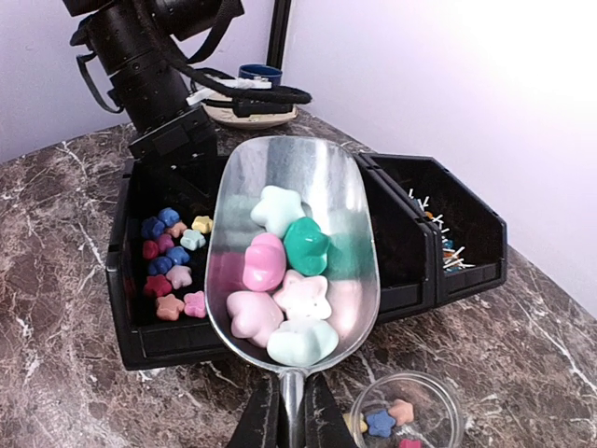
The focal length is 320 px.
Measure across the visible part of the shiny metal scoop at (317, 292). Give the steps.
Real size ~ 5.7 cm
Endpoints: (205, 292), (379, 292)
Size in pixels = 379 - 205 = 174 px
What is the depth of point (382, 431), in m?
0.211
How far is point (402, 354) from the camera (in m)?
0.283
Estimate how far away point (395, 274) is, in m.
0.285
